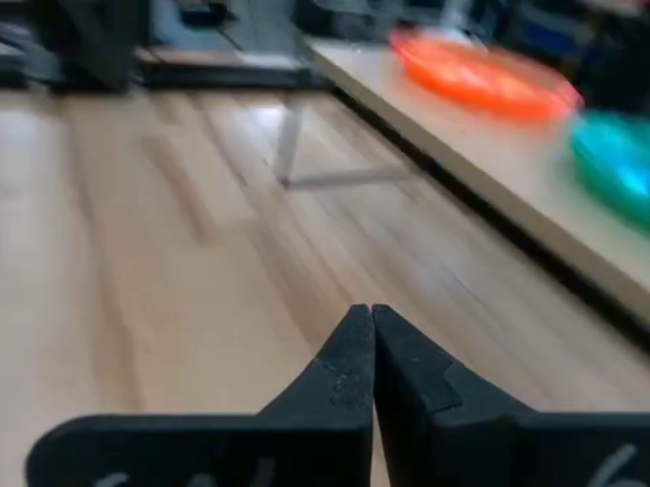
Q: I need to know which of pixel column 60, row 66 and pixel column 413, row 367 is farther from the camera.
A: pixel column 60, row 66
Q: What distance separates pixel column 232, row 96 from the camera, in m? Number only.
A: 0.638
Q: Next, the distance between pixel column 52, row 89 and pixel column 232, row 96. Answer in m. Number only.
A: 0.225
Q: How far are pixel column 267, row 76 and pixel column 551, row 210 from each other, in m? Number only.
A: 0.564
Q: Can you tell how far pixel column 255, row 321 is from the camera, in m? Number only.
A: 0.317
